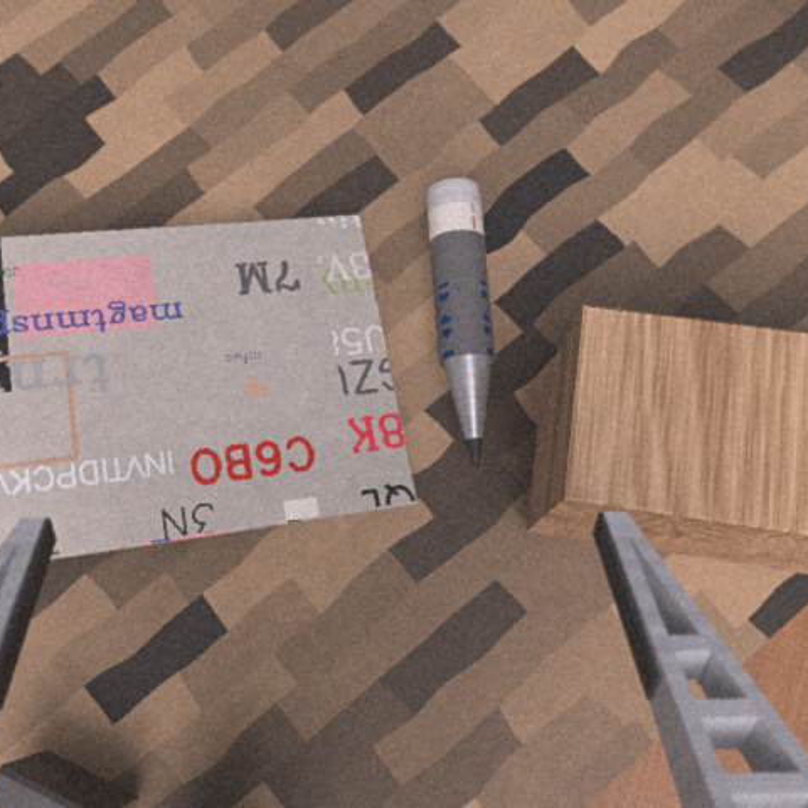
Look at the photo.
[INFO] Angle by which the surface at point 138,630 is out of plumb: 90 degrees
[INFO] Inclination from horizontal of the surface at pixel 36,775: 89 degrees
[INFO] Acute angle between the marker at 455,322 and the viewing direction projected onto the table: 0 degrees
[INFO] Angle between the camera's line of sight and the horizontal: 75 degrees
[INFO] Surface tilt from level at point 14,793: 1 degree
